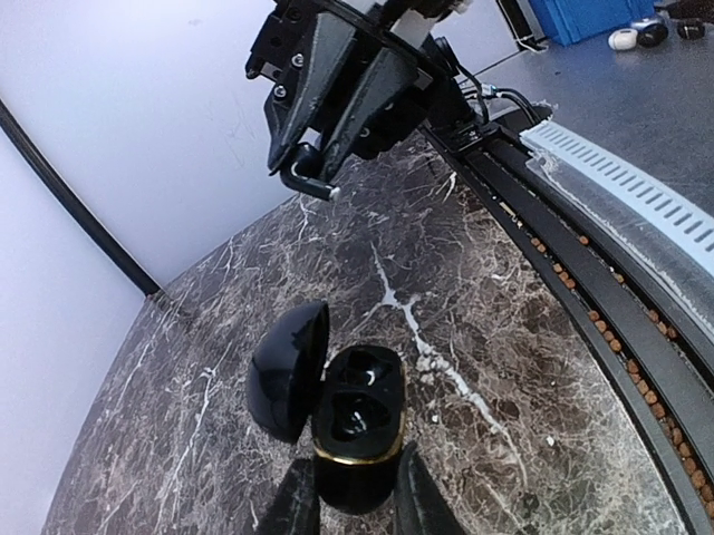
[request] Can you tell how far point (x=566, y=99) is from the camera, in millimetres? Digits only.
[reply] 384
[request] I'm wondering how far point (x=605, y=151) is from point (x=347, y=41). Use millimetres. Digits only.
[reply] 268
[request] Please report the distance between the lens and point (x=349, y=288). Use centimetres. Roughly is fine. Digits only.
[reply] 37
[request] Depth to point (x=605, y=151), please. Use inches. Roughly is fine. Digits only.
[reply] 11
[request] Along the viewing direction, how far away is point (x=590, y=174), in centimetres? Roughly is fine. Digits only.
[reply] 27
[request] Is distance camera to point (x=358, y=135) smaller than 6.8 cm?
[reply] nope
